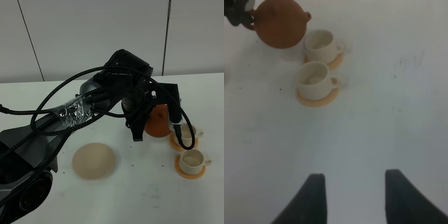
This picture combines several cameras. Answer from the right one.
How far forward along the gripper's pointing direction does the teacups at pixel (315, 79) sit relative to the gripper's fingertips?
~28.6 centimetres.
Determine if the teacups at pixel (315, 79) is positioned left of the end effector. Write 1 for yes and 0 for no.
1
